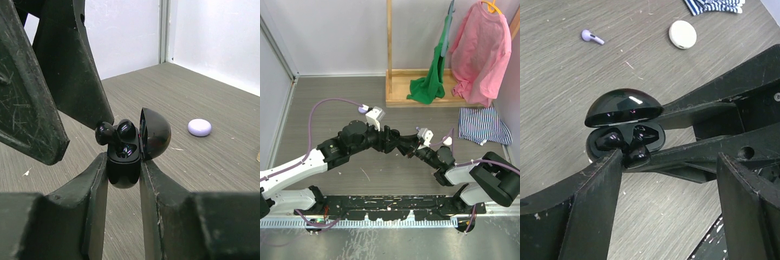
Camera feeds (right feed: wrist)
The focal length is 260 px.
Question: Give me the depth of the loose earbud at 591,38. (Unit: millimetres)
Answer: around 375 mm

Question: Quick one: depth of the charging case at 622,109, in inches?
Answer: around 6 in

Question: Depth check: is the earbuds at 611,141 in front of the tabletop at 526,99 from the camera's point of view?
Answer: yes

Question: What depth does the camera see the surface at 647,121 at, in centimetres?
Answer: around 16 cm

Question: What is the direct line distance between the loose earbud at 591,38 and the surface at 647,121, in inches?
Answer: around 10 in

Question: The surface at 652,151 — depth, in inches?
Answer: around 6 in

